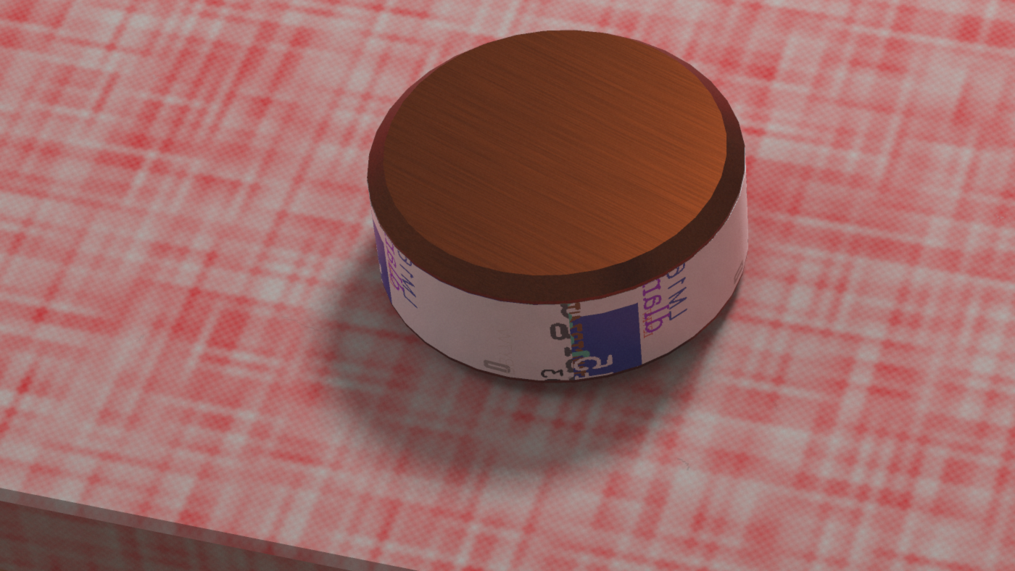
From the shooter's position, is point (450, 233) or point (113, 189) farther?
point (113, 189)

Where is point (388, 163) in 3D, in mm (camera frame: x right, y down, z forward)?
(-27, -27, 819)

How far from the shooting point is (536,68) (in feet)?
2.74

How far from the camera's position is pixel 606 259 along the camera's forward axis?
79.4 cm

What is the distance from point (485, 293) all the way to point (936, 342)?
0.10m

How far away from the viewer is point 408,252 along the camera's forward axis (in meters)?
0.81

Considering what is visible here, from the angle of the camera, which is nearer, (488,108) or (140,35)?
(488,108)

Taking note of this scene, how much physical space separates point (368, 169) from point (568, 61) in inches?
2.10

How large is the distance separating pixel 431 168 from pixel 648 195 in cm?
4.9

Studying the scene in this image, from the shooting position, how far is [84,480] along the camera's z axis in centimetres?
80.8

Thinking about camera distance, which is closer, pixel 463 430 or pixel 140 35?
pixel 463 430

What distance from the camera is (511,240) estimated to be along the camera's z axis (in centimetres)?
80.0

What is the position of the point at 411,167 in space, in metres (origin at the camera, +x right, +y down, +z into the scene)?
(-0.021, -0.026, 0.817)

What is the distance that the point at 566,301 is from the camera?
2.600ft

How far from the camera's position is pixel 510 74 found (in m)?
0.83

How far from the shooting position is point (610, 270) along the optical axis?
79.3cm

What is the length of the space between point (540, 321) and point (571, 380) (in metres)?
0.02
